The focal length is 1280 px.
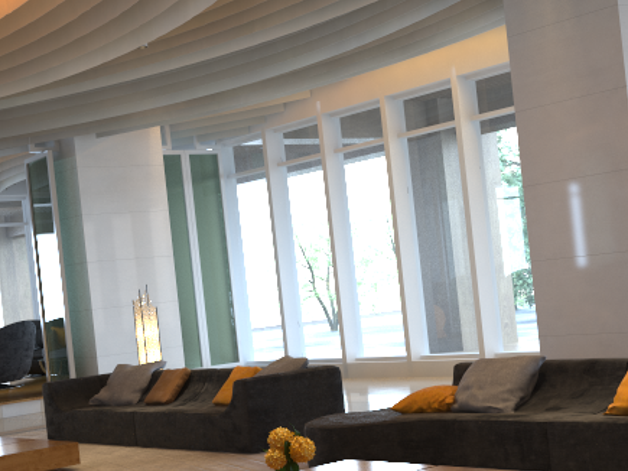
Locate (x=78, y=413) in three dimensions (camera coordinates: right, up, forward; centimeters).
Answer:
(-215, -165, 1226)

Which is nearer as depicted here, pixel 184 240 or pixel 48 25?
pixel 48 25

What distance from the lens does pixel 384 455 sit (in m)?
8.05

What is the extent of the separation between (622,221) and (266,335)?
994cm

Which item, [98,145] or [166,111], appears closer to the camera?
[166,111]

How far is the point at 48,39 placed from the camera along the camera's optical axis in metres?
12.5

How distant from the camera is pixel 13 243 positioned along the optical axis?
2499cm

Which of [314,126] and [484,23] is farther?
[314,126]

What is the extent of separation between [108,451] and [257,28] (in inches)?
156

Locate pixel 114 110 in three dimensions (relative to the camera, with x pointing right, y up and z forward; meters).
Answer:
(-2.32, 1.48, 15.76)

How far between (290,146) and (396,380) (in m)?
4.15

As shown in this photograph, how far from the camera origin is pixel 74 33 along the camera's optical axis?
39.4 feet

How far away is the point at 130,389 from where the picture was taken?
12494mm

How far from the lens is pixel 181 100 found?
49.4ft

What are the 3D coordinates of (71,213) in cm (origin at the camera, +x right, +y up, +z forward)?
(-317, 29, 1770)

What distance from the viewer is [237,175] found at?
19183 millimetres

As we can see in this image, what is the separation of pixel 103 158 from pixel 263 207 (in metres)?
2.42

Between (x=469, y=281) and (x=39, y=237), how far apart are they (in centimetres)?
632

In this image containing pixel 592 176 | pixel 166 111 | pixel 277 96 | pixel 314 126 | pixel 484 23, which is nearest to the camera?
pixel 592 176

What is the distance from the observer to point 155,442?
1106 cm

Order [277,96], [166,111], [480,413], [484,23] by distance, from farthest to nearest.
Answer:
[166,111] → [277,96] → [484,23] → [480,413]

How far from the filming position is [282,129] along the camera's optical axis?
18138mm

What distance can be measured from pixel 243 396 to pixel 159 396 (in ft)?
7.39
